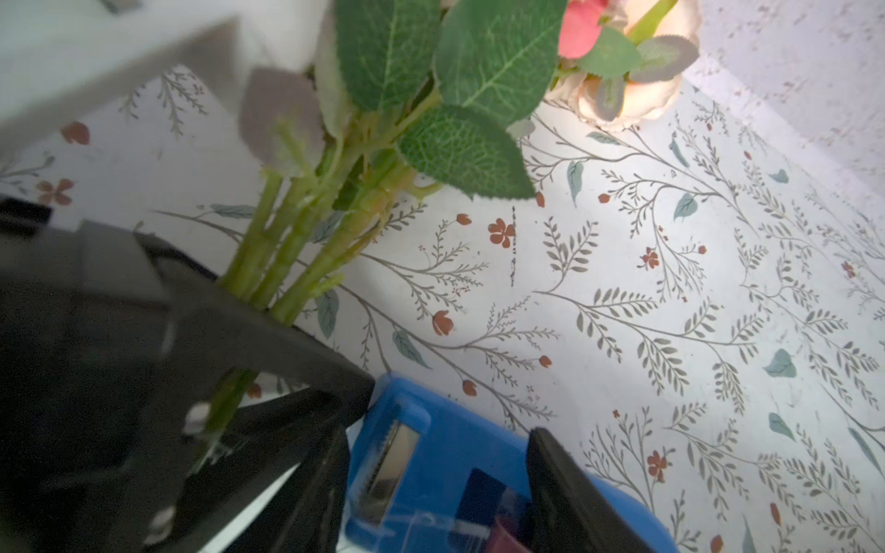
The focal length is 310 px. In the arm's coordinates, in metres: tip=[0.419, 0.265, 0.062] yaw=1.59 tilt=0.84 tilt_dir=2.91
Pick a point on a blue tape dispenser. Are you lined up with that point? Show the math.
Blue tape dispenser: at (444, 490)
Going straight down, the gripper lands at: (429, 440)
Offset right in the picture ≈ 0.006 m
Offset up in the picture ≈ -0.015 m
Picture right, in the arm's axes = (cos(yaw), sin(yaw)) = (cos(1.59), sin(1.59)) = (-0.019, 1.000)
Picture up, in the arm's axes = (-sin(yaw), cos(yaw)) = (-1.000, -0.019)
Move = offset right × picture right + offset up × picture up = 0.006 × (-0.019, 1.000) + (-0.015) × (-1.000, -0.019) = (0.015, 0.006) m
Goal = tip + move = (0.419, 0.265) + (0.015, 0.006) = (0.434, 0.271) m
Distance to move = √(0.015² + 0.006²) = 0.016 m
Lined up (within 0.02 m)? 0.016 < 0.02, so yes
